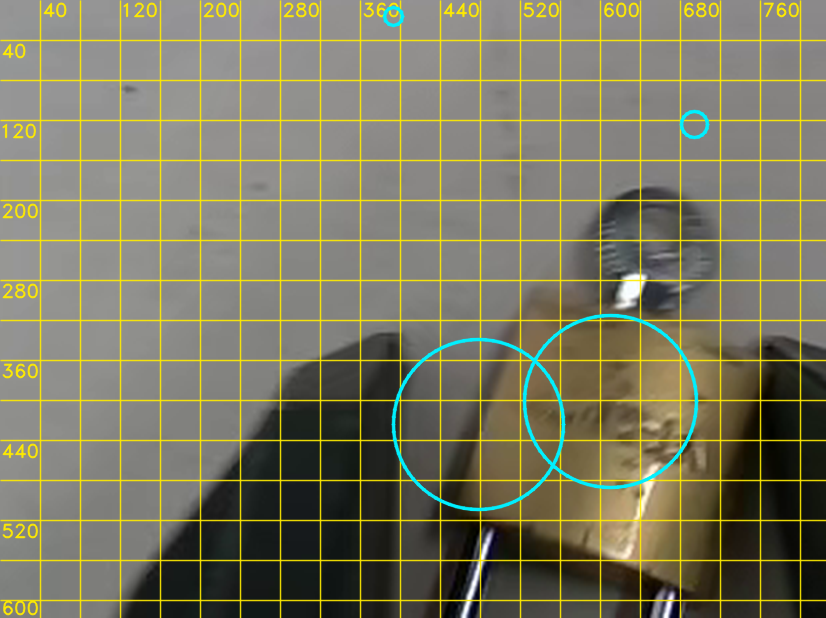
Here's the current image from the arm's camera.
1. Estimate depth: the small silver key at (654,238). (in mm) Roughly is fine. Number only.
107
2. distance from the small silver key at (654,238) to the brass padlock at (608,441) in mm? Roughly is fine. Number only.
26
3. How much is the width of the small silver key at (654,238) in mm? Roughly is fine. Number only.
14
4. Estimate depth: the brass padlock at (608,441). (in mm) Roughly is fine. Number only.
90
